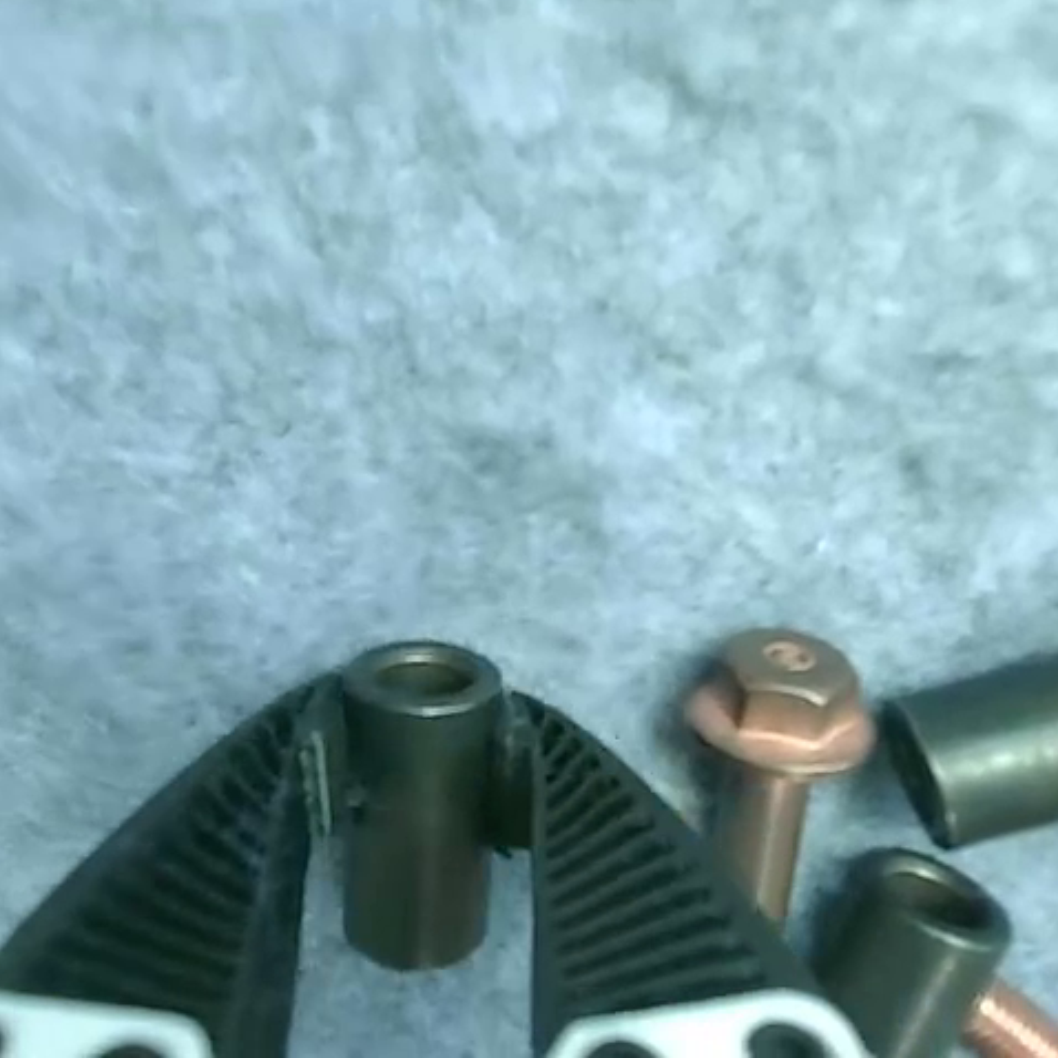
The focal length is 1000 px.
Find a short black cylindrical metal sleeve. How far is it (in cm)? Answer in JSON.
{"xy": [1025, 747], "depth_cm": 10.6}
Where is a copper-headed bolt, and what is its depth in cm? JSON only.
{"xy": [780, 709], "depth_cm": 10.5}
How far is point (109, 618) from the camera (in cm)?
12.1
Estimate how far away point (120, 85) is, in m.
0.102
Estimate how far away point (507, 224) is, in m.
0.105
